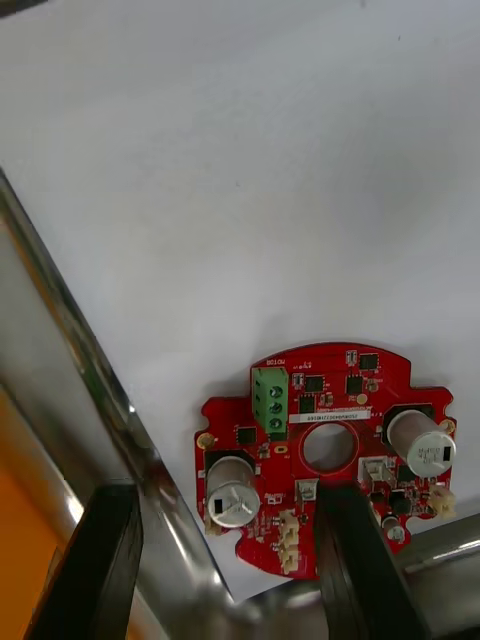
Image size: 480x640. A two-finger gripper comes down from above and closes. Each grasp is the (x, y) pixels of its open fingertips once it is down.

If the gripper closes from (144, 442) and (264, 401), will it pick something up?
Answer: No

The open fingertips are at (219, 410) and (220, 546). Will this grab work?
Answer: Yes

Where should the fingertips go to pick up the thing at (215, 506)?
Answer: [[173, 488], [287, 472]]

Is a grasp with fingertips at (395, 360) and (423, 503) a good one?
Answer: Yes

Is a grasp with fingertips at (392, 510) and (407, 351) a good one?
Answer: Yes

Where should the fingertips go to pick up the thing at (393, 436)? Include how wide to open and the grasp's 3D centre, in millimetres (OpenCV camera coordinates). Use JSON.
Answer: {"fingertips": [[369, 473], [452, 393]], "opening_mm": 38, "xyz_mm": [60, 41, 130]}

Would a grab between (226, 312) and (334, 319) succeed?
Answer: No

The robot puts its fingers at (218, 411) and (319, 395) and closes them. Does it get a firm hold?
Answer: Yes

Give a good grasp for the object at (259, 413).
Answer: [[219, 396], [316, 395]]

